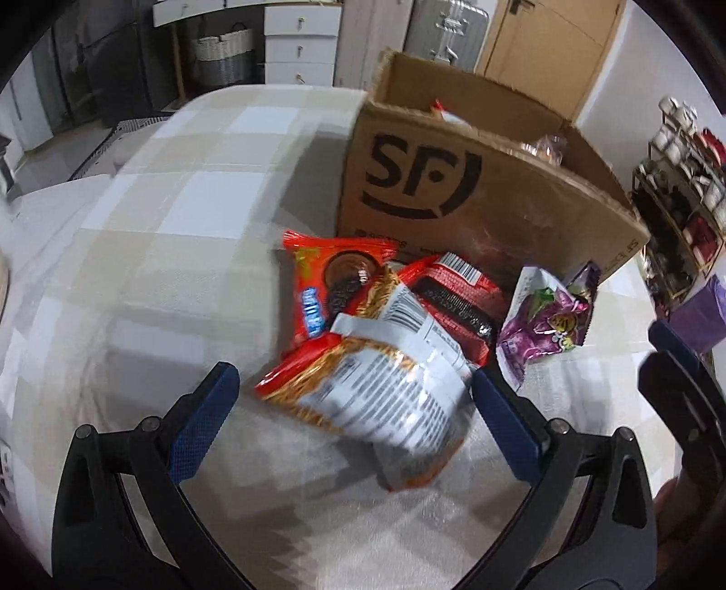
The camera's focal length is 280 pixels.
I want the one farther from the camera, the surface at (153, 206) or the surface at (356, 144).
the surface at (153, 206)
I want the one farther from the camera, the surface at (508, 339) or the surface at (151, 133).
the surface at (151, 133)
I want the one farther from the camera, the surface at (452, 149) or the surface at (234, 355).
the surface at (234, 355)
